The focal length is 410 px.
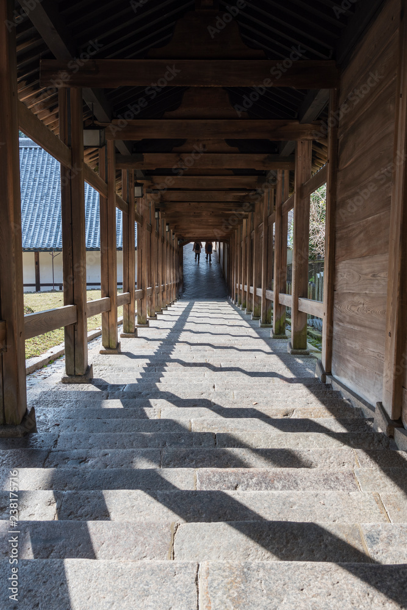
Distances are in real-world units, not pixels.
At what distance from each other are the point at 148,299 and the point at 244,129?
5.74 m

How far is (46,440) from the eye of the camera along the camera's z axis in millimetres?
2572

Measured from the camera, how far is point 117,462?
221 cm

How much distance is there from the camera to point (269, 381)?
4.08 m

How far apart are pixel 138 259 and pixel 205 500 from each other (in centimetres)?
750

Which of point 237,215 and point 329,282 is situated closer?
point 329,282

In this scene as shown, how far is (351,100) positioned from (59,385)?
3.62 meters

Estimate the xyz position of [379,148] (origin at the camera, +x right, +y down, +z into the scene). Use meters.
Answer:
(1.17, -1.05, 2.76)

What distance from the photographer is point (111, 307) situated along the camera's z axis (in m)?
5.58

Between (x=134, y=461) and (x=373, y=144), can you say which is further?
(x=373, y=144)

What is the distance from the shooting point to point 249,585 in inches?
48.2

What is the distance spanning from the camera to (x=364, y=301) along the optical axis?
302 cm

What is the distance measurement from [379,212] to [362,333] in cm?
90

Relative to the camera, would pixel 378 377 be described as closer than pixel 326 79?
Yes

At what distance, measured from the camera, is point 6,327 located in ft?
8.46

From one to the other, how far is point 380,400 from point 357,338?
0.59 metres

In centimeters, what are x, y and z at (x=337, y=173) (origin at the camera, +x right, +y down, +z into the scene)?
(121, -119, 372)

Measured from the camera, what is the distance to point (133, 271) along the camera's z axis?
7195mm

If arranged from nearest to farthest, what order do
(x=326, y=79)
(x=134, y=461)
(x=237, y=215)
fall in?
(x=134, y=461), (x=326, y=79), (x=237, y=215)

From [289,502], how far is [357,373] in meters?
1.69

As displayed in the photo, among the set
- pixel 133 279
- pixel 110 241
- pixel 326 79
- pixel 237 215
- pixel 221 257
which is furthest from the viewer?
pixel 221 257

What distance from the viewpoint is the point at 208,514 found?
166cm

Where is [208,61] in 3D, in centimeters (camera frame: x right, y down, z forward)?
(4, -211, 356)
